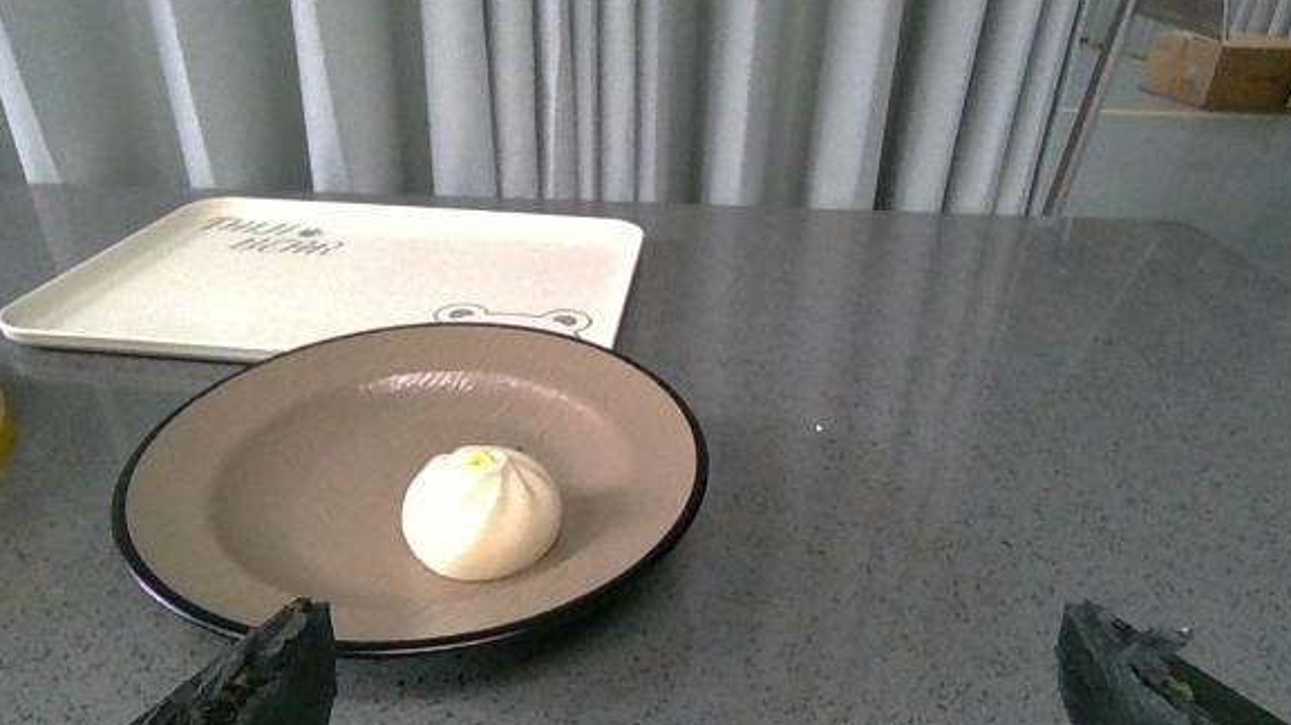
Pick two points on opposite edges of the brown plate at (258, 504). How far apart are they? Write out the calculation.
Actual size ~ 21.3 cm
Edge pixels: (115, 527), (706, 453)
Size in the image = sqrt((706 - 115)**2 + (527 - 453)**2) = 596 px
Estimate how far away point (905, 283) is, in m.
0.648
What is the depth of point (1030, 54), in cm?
72.4
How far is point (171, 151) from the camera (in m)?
0.846
